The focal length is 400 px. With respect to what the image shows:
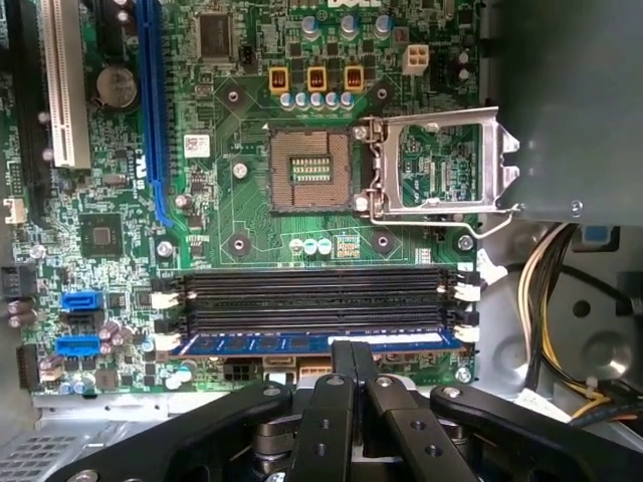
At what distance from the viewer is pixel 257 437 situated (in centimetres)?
10.4

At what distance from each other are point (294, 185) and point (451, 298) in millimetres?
99

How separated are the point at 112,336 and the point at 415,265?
6.49 inches

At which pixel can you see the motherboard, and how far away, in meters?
[251, 216], 0.206 meters

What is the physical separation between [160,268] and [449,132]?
16.6 centimetres

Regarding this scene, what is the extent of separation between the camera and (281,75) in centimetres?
19.4

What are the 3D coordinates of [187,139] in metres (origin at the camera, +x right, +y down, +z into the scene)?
(-0.069, -0.054, 0.202)

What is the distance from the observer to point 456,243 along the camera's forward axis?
8.20 inches

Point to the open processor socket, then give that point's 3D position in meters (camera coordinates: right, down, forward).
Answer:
(307, 171), at (-0.007, -0.038, 0.203)

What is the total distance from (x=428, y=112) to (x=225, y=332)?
0.503ft

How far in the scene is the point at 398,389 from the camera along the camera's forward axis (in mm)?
114

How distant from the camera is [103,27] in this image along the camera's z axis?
19.2 centimetres

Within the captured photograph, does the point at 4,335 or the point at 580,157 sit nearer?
the point at 580,157

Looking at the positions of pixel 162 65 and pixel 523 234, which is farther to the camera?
pixel 523 234

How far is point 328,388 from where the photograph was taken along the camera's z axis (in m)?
0.114

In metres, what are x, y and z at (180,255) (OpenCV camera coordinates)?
(-0.075, 0.005, 0.208)

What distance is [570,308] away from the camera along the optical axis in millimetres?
223

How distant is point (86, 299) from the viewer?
20.4 cm

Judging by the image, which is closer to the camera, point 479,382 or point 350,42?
point 350,42
